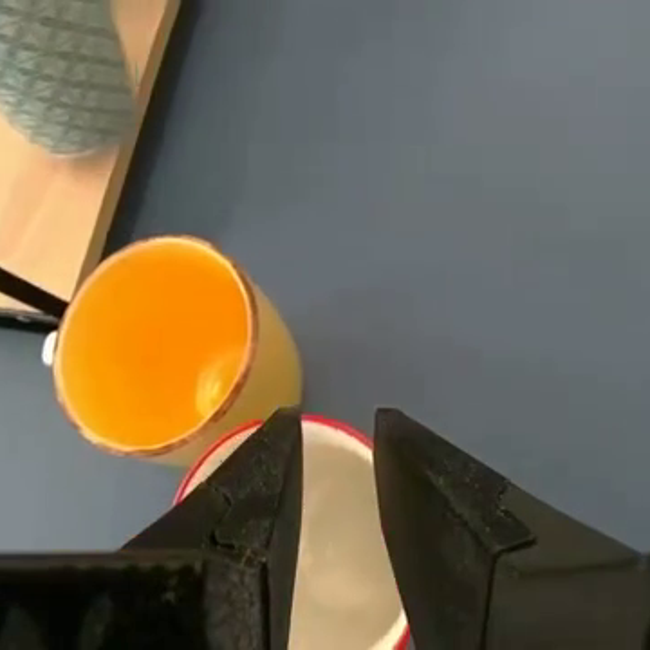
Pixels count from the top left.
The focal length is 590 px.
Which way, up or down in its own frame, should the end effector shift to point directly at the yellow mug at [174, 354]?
down
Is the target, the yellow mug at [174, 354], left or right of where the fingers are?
left
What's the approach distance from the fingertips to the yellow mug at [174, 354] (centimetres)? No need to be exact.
17
